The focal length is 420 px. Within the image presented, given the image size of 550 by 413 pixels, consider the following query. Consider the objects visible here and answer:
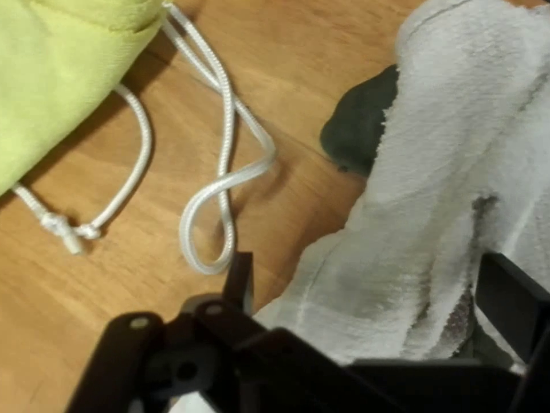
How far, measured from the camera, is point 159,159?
25.3 cm

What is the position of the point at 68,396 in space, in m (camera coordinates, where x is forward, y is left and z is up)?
(0.256, 0.124, -0.114)

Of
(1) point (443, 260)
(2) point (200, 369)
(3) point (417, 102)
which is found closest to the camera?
(2) point (200, 369)

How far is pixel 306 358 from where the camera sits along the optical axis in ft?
0.29

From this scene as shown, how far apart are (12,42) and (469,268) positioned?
23.5cm

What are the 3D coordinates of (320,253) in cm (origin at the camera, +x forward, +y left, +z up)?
(20.2, -2.2, -2.3)

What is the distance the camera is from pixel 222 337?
103mm

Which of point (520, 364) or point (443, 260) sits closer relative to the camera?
point (443, 260)

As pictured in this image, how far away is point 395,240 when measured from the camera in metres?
0.18

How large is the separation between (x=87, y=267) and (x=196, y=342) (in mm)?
171

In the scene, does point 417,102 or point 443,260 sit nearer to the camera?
point 443,260

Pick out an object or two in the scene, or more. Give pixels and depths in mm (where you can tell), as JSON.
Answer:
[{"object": "white towel", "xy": [435, 144], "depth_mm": 180}, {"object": "thin white cord", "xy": [230, 115]}]

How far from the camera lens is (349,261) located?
0.19 m

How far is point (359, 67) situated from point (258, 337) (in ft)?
0.64

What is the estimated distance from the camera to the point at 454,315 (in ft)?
0.61

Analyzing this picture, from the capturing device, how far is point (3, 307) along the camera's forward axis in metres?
0.26

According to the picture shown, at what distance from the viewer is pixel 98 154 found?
25.5 centimetres

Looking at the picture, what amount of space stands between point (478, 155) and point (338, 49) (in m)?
0.12
